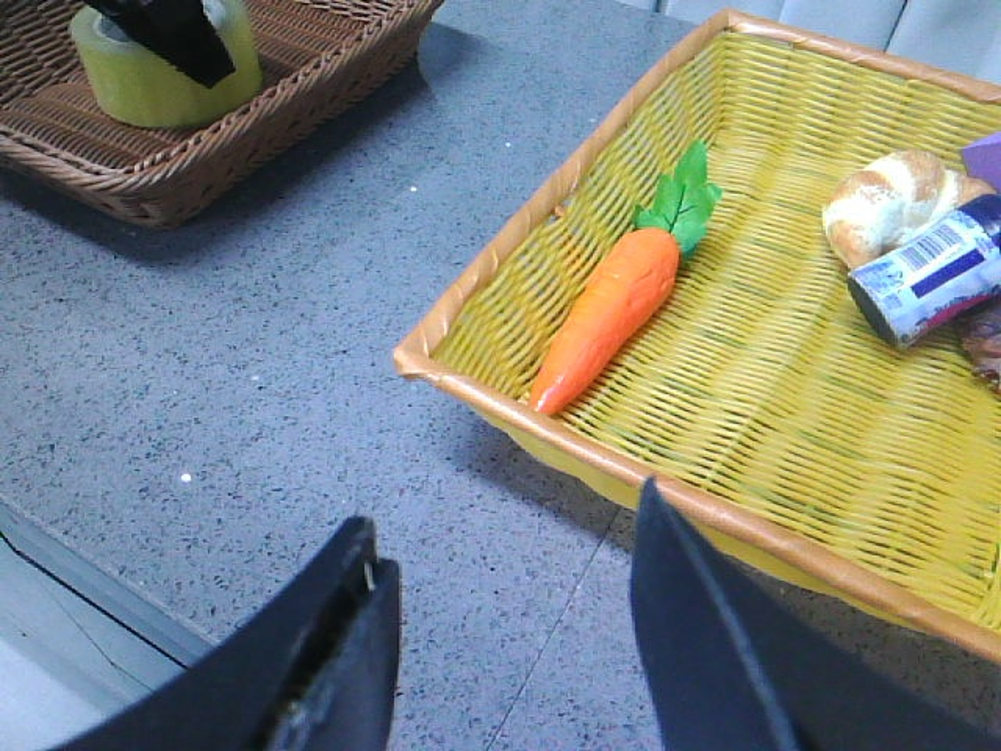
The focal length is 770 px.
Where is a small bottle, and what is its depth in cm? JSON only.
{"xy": [915, 288], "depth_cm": 38.3}
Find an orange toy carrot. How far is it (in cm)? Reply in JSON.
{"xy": [631, 282], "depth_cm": 39.1}
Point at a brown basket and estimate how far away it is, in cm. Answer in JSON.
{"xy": [329, 53], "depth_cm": 48.5}
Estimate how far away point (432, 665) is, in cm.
30.1
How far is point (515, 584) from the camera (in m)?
0.33
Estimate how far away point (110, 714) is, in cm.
28.9
